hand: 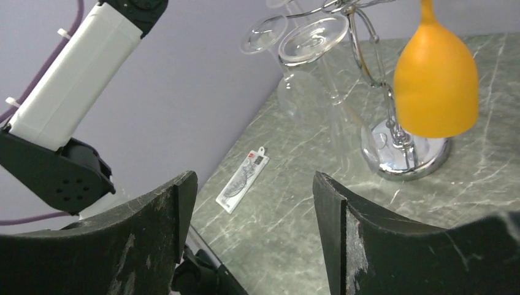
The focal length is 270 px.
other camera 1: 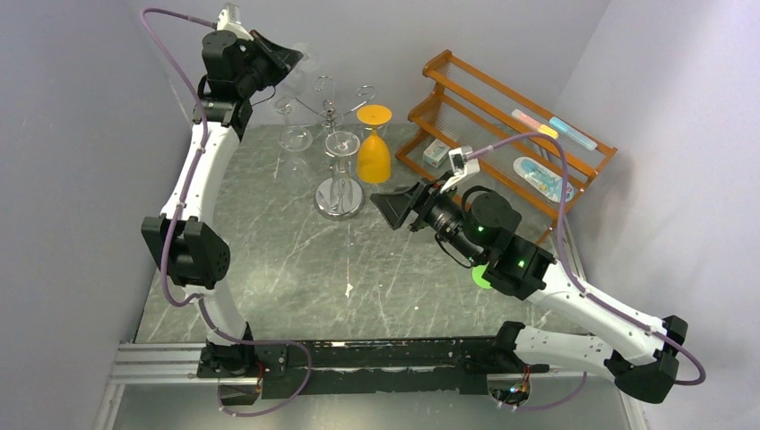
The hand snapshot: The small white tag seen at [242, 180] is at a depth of 0.716 m.
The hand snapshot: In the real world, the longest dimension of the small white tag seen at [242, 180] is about 0.191 m.
